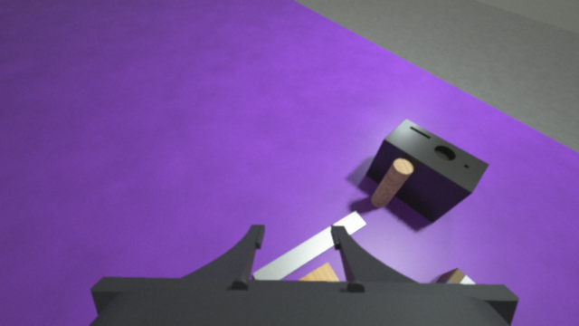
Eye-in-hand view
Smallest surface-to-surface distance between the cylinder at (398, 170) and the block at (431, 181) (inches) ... 0.5
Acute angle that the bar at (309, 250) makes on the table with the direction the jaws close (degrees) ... 32
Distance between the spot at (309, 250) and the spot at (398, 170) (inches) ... 4.9
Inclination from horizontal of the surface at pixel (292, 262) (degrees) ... 0
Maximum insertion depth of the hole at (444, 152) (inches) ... 0.3
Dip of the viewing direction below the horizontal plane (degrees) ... 52
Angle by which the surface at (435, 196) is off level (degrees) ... 90
